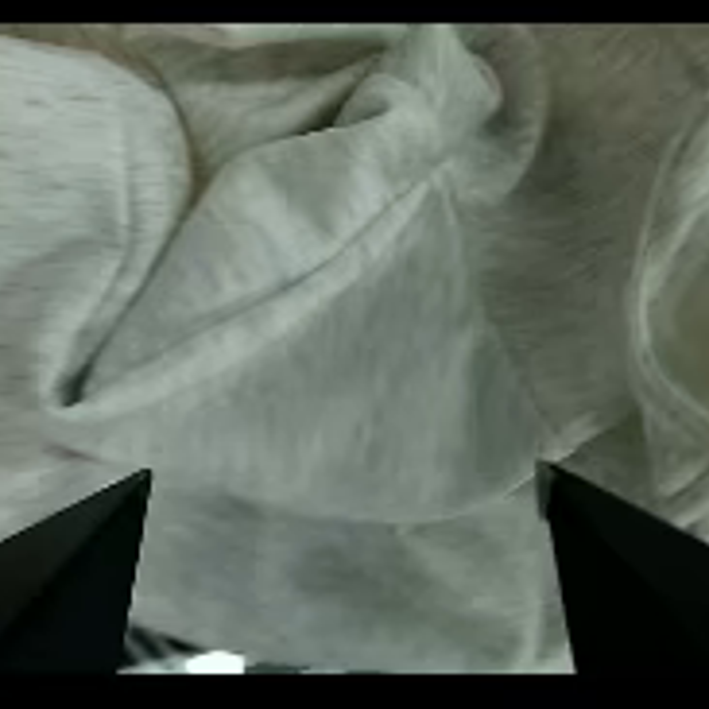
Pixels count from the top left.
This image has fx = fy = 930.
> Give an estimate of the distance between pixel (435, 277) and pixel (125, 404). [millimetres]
About 130 millimetres.
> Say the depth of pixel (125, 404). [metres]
About 0.306 metres.
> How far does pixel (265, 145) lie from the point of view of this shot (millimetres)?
About 332 millimetres.
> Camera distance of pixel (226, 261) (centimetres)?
About 31.6 centimetres.
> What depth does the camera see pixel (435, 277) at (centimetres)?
About 36.4 centimetres.
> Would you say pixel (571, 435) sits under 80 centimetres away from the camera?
Yep.
